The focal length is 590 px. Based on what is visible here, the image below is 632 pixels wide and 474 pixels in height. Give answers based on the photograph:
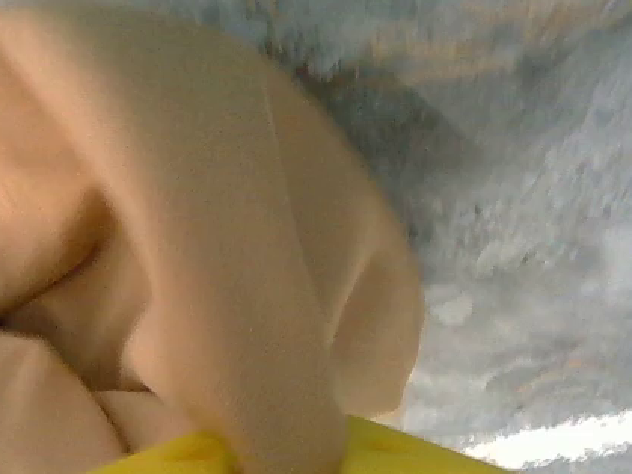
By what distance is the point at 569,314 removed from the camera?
0.158 m

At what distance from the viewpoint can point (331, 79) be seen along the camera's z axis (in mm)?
167

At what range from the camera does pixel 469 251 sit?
164 mm

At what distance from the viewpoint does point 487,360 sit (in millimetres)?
169

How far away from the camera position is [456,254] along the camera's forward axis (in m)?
0.165

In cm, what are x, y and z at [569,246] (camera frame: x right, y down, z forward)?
(6.5, 0.2, 15.4)

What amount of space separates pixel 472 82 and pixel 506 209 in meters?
0.034

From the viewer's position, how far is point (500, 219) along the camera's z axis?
0.159m

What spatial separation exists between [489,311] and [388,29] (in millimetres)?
82

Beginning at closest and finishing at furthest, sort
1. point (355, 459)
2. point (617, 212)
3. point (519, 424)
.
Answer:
point (355, 459), point (617, 212), point (519, 424)

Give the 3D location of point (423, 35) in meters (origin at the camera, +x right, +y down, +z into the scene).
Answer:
(0.028, -0.053, 0.155)

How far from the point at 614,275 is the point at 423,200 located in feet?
0.168

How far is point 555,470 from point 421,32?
126 millimetres

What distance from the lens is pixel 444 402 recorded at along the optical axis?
6.96 inches

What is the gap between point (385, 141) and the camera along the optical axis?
0.165m

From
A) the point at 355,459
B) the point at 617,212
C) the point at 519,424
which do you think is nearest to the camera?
the point at 355,459

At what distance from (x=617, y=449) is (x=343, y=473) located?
11.9 centimetres

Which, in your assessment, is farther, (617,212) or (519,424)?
(519,424)

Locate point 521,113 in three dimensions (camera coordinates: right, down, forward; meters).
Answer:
(0.052, -0.031, 0.151)

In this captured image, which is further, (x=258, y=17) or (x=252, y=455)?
(x=258, y=17)

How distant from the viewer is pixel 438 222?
165mm

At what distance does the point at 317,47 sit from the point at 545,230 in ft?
0.260

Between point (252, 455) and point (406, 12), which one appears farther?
point (406, 12)
